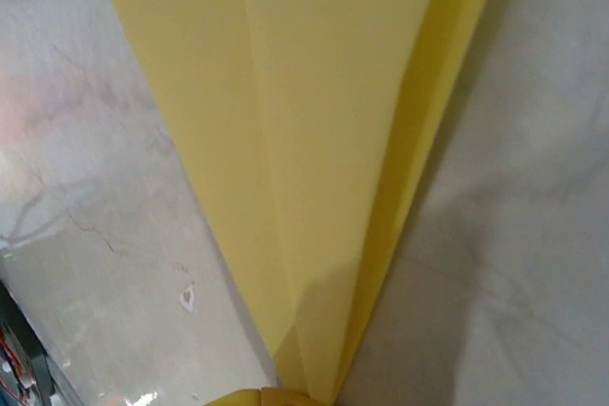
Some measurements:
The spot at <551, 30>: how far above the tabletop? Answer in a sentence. Its height is 0 millimetres.
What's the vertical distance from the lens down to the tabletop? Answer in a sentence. The camera is at 46 millimetres.
